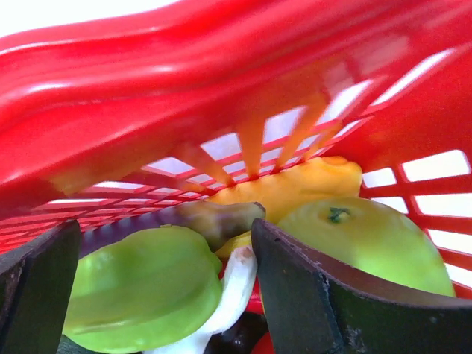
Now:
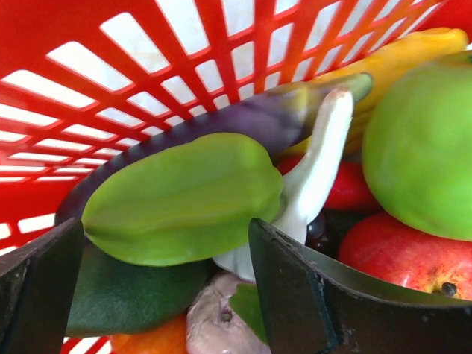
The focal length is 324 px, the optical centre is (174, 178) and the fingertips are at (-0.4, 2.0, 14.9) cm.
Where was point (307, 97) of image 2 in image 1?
[208, 221]
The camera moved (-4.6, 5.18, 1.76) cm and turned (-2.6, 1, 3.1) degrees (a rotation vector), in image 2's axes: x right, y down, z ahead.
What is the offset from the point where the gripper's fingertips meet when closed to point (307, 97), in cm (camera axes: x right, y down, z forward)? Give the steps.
Match in image 1: (208, 221)
Lens distortion: small
Without the rotation = (208, 221) rotated by (2.6, -1, -3.1) degrees = (204, 204)
Shift in y = 204 − 97 = 107 px
Pixels from centre = 204 − 178 = 26 px
Depth = (focal length × move down − pixels from centre × move ahead) ÷ shift = (324 × 5.18 − 26 × 1.76) ÷ 107 = (1678.32 − 45.76) ÷ 107 = 1632.56 ÷ 107 = 15.3 cm
Right of the camera = (x − centre x) × depth ÷ focal length = (307 − 174) × 15.3 ÷ 324 = 6.3 cm
Down from the camera = (y − centre y) × depth ÷ focal length = (97 − 178) × 15.3 ÷ 324 = -3.8 cm
Offset = (right, down, depth) − fingertips = (6.3, -3.8, 15.3) − (-0.4, 2.0, 14.9) = (6.7, -5.8, 0.4) cm
If I closed now, would that point be between the fingertips? no
